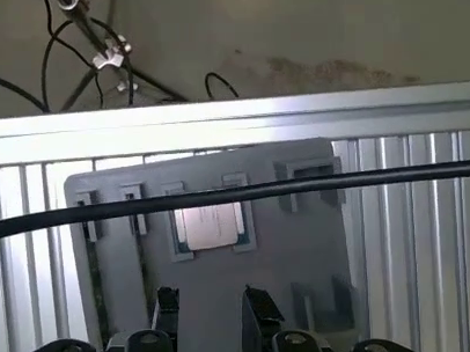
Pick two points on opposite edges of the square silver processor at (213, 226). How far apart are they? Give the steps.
Real size: about 4.9 cm
Endpoints: (177, 231), (243, 223)
Apparent size = sqrt((243 - 177)^2 + (231 - 223)^2) = 66 px
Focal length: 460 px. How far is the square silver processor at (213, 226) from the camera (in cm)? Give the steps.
Depth = focal length * real size / apparent size = 460 * 4.9 / 66 = 34.2 cm
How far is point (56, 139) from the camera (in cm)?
35.4
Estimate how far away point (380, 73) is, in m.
1.206
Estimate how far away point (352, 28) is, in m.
1.208
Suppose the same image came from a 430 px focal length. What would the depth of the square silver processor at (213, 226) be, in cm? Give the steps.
Depth = focal length * real size / apparent size = 430 * 4.9 / 66 = 31.9 cm
